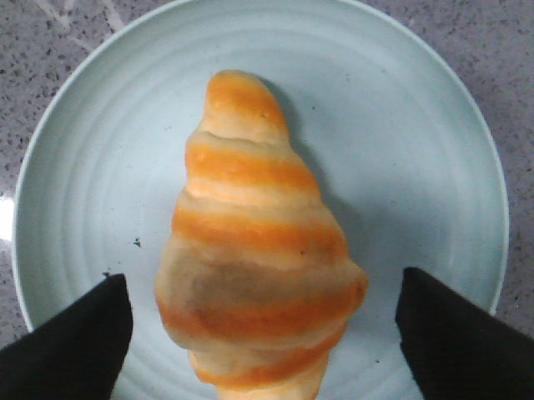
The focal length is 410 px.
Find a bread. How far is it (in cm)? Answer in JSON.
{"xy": [260, 287], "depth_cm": 14.6}
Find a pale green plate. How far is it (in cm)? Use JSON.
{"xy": [392, 137], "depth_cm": 19.4}
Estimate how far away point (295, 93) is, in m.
0.187
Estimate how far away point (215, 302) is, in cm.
14.6
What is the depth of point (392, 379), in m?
0.191
